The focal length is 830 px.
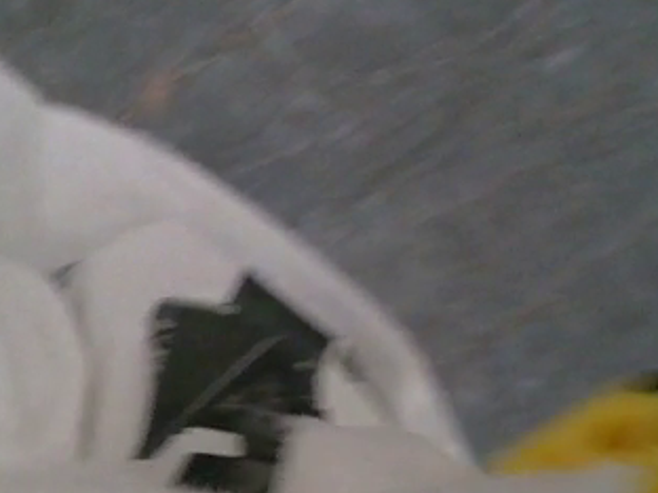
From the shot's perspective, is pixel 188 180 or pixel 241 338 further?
pixel 188 180

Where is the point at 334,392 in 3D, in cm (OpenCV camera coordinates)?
(0.2, 4.6, 26.0)

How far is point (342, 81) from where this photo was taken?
1.227 ft

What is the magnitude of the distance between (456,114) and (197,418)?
203 mm

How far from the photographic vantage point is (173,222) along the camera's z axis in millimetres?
270

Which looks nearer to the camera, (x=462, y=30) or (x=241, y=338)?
(x=241, y=338)

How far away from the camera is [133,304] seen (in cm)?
24.8

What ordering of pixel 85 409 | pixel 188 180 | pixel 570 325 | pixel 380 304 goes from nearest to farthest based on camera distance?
pixel 85 409, pixel 188 180, pixel 380 304, pixel 570 325

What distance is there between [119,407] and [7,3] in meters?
0.187

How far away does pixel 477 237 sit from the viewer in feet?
1.215

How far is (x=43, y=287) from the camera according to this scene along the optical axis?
0.253m

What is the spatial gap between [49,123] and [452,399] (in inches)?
7.50

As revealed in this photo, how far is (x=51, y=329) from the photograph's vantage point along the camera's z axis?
0.803 ft

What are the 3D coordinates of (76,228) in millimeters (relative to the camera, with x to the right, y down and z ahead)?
(-87, -6, 284)

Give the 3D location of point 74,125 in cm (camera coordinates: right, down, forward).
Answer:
(-9.1, -4.3, 29.4)

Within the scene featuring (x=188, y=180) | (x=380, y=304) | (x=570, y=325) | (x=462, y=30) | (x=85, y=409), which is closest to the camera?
(x=85, y=409)

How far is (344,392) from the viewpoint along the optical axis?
266mm

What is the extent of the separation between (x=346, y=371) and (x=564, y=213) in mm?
161

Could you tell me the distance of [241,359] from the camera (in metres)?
0.252

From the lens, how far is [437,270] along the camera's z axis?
1.177 ft

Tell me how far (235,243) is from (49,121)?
0.080 metres

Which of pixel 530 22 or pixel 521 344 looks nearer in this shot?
pixel 521 344

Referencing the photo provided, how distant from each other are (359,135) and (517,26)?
11.2 cm
